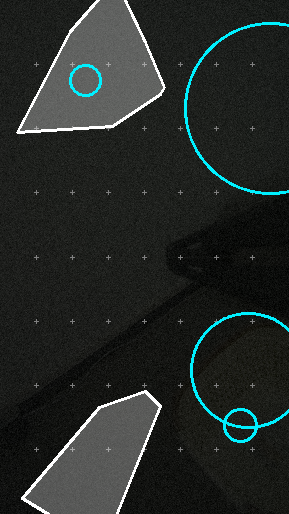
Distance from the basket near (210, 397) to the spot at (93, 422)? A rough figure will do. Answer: Approximately 315 mm.
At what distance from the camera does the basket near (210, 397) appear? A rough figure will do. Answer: Approximately 441 mm.
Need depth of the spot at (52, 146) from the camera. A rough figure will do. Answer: Approximately 563 mm.
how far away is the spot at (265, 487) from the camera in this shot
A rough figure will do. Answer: Approximately 343 mm.
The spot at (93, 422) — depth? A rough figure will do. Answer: Approximately 563 mm.
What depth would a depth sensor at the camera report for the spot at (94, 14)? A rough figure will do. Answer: Approximately 548 mm.
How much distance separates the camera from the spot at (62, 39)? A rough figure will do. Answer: Approximately 525 mm.
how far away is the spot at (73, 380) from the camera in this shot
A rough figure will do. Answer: Approximately 704 mm.
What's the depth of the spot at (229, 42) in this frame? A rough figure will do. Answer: Approximately 788 mm.
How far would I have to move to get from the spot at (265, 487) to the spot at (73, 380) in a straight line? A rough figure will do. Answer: Approximately 552 mm.
